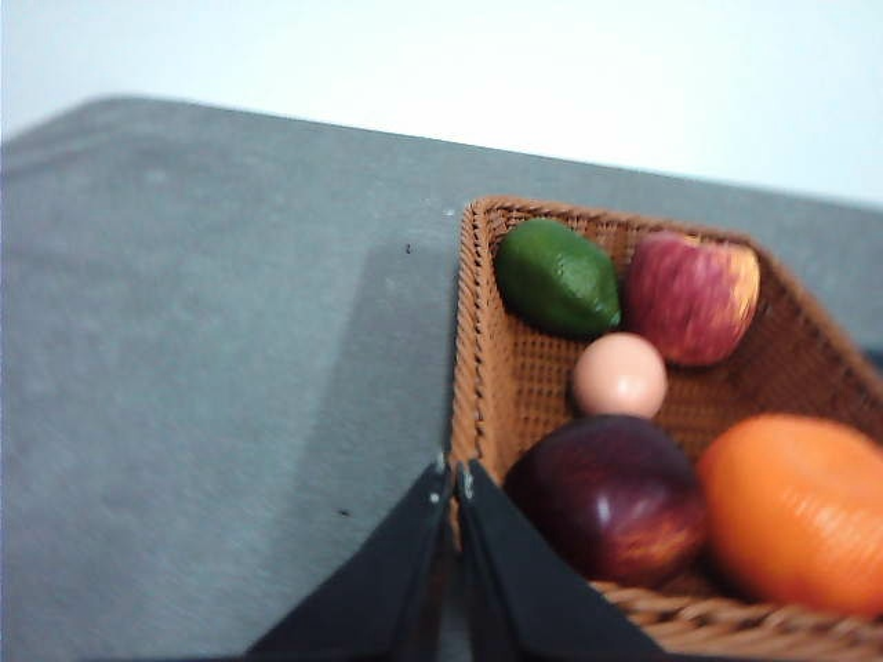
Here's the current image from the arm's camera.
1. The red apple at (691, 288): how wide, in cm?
6.8
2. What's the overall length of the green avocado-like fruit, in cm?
8.2
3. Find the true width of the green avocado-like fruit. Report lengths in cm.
5.7
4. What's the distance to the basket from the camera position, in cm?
33.1
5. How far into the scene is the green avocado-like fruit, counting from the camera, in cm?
35.0
